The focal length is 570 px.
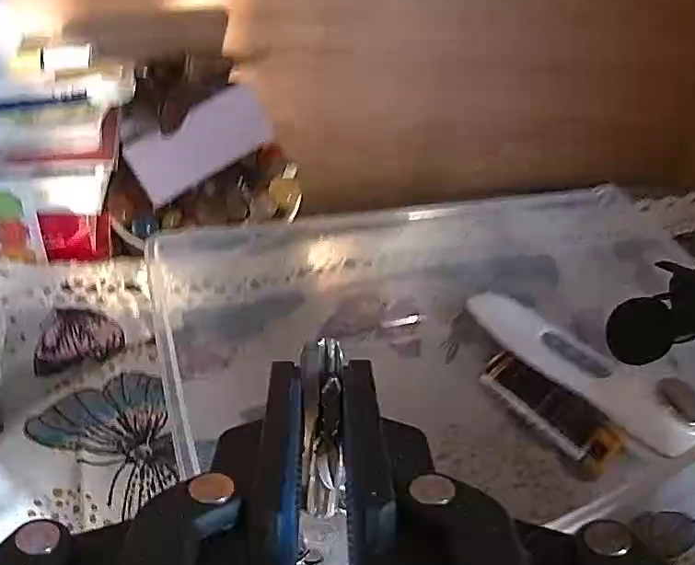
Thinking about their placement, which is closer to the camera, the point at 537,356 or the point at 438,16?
the point at 537,356

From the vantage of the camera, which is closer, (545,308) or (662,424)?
(662,424)

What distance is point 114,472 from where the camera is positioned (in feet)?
0.69

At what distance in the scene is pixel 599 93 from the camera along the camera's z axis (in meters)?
0.41

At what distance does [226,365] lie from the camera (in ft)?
0.87

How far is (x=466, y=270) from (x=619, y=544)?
281mm

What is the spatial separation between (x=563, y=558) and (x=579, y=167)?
44.6 cm

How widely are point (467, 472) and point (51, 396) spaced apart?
7.41 inches

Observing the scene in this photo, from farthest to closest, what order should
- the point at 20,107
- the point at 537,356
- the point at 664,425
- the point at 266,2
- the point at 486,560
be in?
the point at 266,2 → the point at 537,356 → the point at 664,425 → the point at 20,107 → the point at 486,560

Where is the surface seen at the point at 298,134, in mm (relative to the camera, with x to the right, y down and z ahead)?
(-32, -97, 361)

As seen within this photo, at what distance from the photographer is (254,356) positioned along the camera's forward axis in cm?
27.3

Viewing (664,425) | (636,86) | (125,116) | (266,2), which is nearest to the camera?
(664,425)

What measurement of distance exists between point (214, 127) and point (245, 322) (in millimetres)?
100

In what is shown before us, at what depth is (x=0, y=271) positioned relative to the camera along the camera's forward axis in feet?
0.71

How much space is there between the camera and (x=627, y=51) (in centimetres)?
39.0

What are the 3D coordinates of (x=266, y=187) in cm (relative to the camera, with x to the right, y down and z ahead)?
(-4.4, -5.2, 30.4)

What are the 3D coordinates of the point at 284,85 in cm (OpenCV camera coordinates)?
(-3.9, -12.2, 33.5)

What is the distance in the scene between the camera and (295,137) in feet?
1.19

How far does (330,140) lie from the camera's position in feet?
1.22

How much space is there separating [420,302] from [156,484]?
17.5cm

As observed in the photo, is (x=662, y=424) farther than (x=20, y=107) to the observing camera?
Yes

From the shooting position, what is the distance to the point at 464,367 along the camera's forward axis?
0.28 meters

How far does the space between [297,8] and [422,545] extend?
30.6 cm
